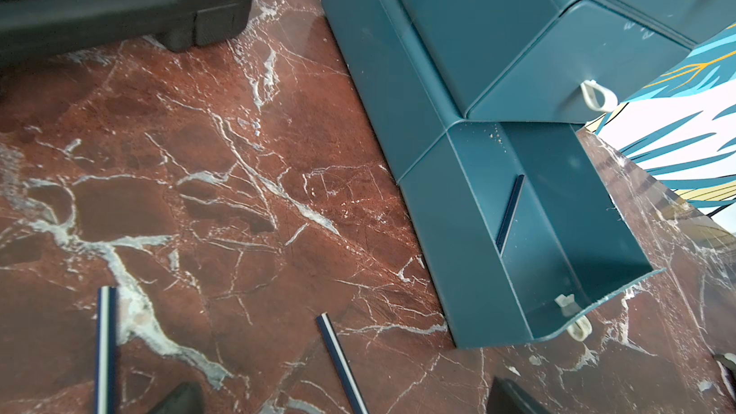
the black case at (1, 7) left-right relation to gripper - Left.
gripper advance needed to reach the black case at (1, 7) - 96 millimetres.
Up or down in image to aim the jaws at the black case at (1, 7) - Up.
